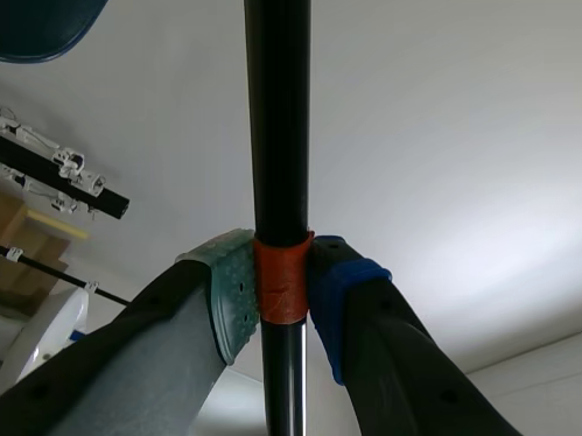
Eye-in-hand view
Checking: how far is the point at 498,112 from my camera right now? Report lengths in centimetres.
118.3 centimetres
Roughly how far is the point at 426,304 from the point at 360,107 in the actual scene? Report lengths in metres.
1.011 metres
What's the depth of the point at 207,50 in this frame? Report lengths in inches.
52.2 inches
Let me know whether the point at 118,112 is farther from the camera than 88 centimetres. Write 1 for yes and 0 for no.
1
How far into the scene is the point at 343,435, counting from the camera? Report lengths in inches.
103.4 inches
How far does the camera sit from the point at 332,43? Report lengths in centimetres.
118.4 centimetres
